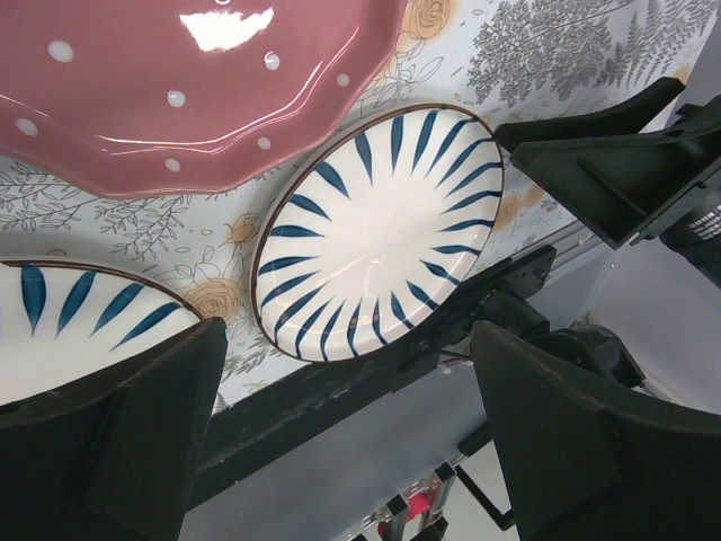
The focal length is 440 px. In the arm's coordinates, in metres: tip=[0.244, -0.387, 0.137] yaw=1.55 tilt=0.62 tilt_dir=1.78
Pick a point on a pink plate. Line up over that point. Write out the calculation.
Pink plate: pixel (133, 98)
Where the gripper would land: (222, 188)
Error right in the image ~ -0.026 m
Error up in the image ~ 0.050 m
Image right, in the arm's axes = (cos(yaw), sin(yaw)) = (cos(1.55), sin(1.55)) = (0.021, 1.000)
Image up, in the arm's axes = (-sin(yaw), cos(yaw)) = (-1.000, 0.021)
Move = error right * image right + error up * image up = -0.026 * (0.021, 1.000) + 0.050 * (-1.000, 0.021) = (-0.051, -0.025) m
Goal = tip + move = (0.244, -0.387) + (-0.051, -0.025) = (0.193, -0.412) m
Distance to move = sqrt((-0.051)**2 + (-0.025)**2) = 0.057 m
Already lined up (within 0.02 m)? 0.057 >= 0.02, so no
